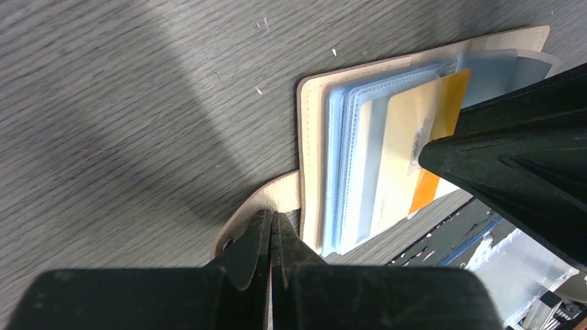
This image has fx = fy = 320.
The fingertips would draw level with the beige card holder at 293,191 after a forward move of 1 cm.
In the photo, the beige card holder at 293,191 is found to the right of the gripper.
